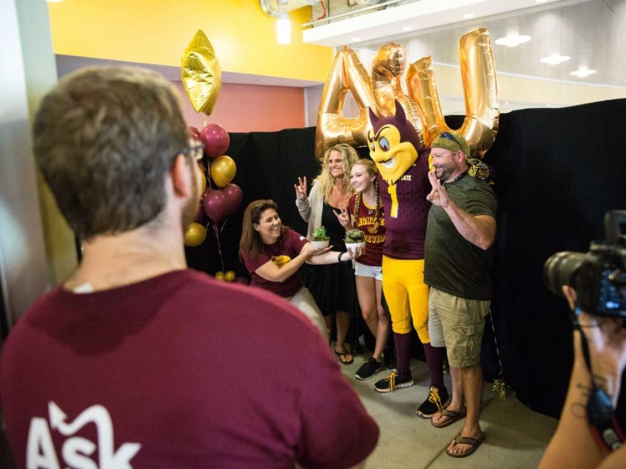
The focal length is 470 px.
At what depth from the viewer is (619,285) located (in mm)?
734

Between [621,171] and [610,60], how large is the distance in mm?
3209

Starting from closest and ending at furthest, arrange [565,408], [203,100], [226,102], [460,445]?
[565,408], [460,445], [203,100], [226,102]

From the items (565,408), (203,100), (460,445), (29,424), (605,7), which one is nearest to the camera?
(29,424)

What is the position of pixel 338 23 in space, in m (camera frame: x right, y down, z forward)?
(0.33, -2.68, 5.93)

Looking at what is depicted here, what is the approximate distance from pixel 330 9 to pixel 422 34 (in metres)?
1.30

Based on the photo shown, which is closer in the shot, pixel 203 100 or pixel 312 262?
pixel 312 262

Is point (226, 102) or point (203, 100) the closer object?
point (203, 100)

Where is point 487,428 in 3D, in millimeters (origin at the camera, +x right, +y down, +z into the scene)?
(919, 1022, 2439)

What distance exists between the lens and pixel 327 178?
3167 millimetres

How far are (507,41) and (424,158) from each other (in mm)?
3518

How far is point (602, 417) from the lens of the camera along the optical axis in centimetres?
76

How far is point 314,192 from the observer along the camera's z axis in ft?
11.0

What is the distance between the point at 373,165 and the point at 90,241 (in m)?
2.35

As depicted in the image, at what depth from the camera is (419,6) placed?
5122mm

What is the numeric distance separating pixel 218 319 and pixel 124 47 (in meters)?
5.30

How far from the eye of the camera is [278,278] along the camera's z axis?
2636 mm

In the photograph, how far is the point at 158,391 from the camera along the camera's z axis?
61 cm

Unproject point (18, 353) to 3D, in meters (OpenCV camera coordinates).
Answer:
(-0.43, 0.17, 0.69)

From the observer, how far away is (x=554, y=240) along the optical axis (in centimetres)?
232

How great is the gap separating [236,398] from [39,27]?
31.0 inches

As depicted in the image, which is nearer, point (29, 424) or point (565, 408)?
point (29, 424)

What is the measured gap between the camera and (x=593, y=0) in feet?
15.0
